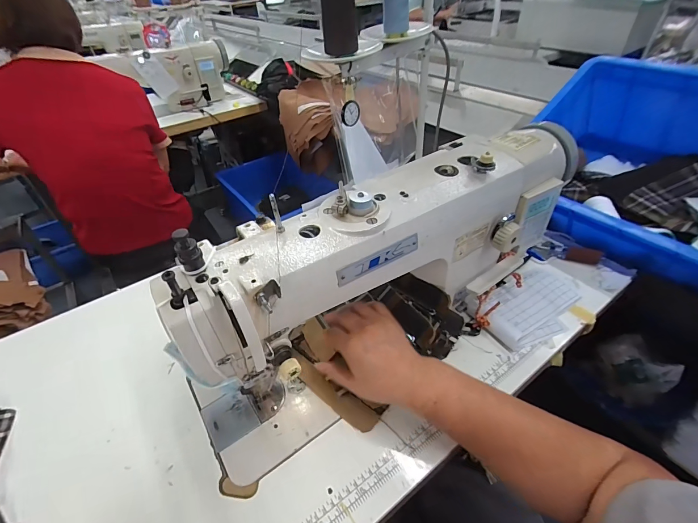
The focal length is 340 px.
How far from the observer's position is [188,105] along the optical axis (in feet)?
4.46

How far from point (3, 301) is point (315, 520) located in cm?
88.1

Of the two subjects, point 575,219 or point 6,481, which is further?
point 575,219

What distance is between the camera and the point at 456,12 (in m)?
1.87

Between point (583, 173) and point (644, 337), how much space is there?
1.325ft

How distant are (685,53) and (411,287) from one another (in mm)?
1709

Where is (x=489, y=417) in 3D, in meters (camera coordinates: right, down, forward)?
(0.140, 0.155, 0.340)

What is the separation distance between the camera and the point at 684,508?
0.828ft

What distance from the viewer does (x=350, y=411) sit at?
0.43 metres

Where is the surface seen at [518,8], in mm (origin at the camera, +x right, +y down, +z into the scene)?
(897, -1335, 1809)

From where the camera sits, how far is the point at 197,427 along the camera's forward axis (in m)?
0.42

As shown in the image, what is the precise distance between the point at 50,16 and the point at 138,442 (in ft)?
3.26

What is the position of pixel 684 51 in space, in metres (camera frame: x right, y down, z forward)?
(1.309, -0.820, 1.336)

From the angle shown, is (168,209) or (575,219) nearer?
(575,219)

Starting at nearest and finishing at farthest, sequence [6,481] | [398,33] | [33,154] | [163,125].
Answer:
[6,481], [398,33], [33,154], [163,125]

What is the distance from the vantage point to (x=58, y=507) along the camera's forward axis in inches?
14.24

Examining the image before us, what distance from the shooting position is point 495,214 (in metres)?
0.45

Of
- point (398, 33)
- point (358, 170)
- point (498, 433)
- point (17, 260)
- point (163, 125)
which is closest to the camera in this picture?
point (498, 433)

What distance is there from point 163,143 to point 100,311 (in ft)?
2.17

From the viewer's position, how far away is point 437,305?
47.4 cm

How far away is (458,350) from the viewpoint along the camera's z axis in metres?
0.48

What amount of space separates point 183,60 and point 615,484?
159.0 cm
